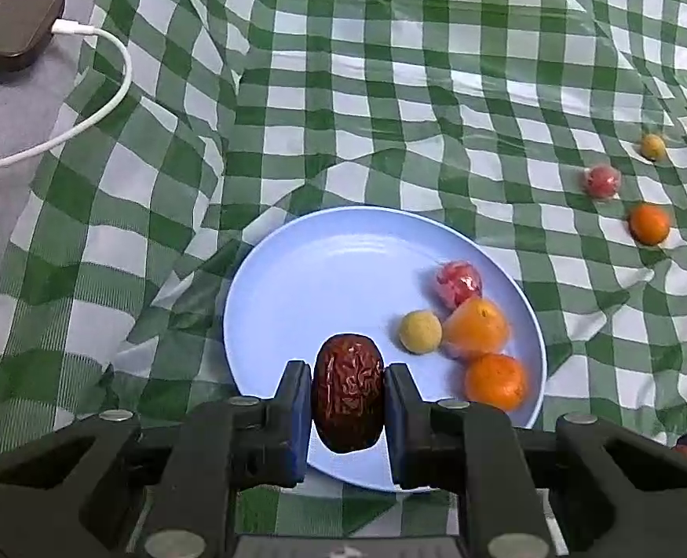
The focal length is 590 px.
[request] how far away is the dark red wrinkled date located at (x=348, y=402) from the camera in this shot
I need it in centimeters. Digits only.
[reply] 13.4
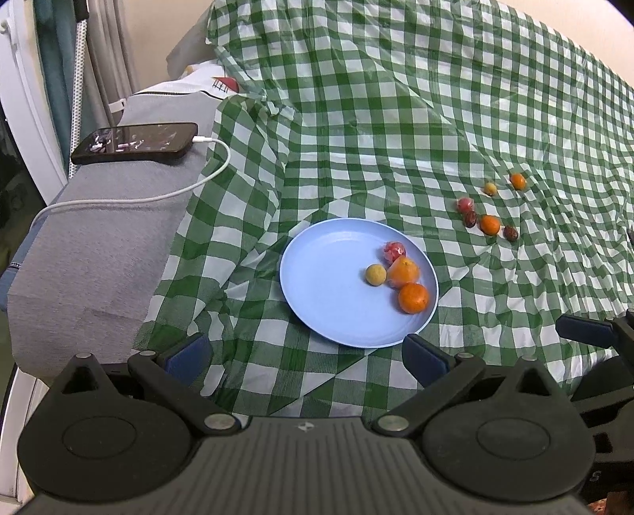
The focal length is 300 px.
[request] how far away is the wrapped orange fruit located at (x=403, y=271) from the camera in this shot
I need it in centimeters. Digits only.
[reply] 35.6
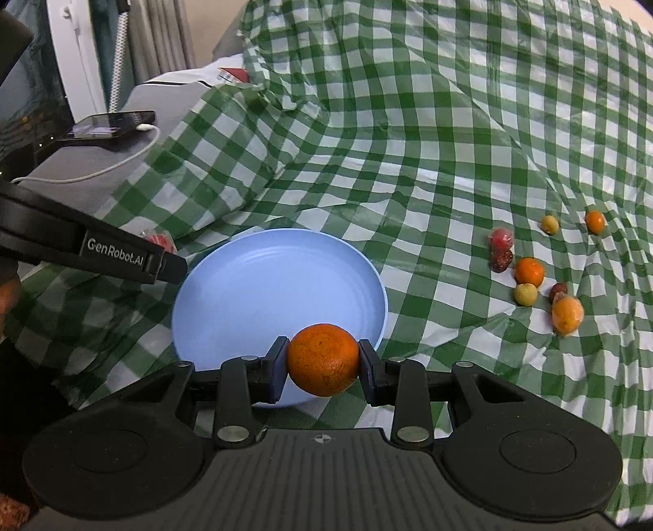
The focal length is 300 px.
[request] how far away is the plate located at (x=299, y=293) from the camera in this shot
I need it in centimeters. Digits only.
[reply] 30.6
